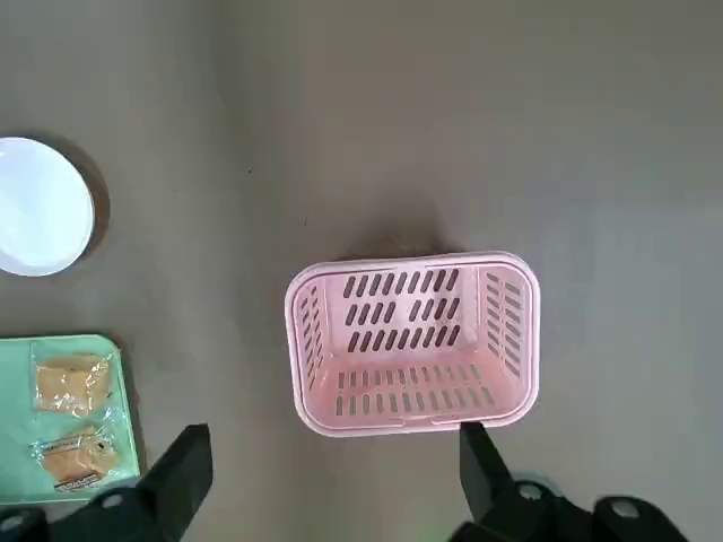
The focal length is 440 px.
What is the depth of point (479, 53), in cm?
55.0
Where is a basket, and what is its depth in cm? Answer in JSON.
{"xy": [418, 344], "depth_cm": 62.7}
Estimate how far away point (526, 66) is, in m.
0.553
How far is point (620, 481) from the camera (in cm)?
67.1
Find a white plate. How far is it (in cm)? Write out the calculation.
Pixel: (46, 202)
Edges: (46, 146), (46, 274)
Span in pixels = 274 − 146 = 128 px
Actual span ≈ 17.2 cm
Depth = focal length × actual span ÷ span in pixels = 440 × 17.2 ÷ 128 = 59.1 cm
